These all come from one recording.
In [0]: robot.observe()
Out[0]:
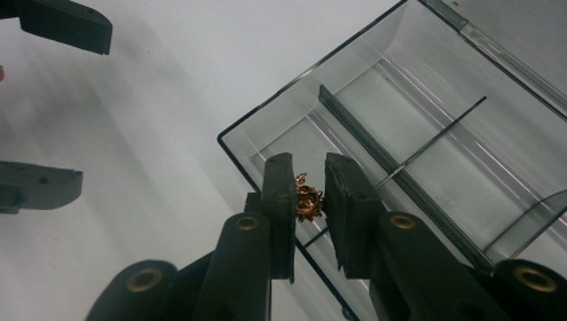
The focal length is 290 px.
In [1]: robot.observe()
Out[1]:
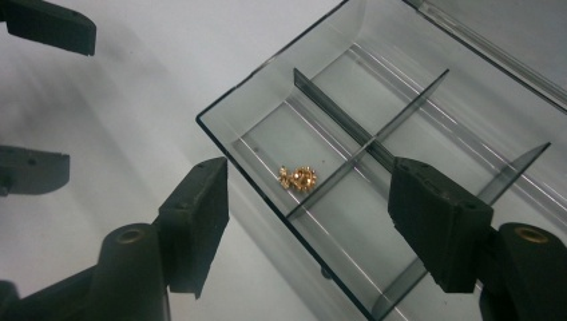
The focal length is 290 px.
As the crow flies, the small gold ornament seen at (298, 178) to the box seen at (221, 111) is 5.6 cm.
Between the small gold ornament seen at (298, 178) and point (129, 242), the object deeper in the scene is the small gold ornament seen at (298, 178).
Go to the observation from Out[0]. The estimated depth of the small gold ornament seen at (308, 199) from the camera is 10.0 cm.
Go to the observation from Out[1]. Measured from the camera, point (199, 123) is 13.7 cm away.
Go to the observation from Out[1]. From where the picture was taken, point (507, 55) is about 13.6 cm away.
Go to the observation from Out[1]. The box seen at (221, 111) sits 14.5 cm from the camera.
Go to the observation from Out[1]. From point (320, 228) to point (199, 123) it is 8.3 cm.
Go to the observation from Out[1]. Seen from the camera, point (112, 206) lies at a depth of 17.5 cm.
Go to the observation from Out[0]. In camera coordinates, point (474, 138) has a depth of 16.3 cm.
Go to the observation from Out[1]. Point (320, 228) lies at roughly 15.8 cm from the camera.
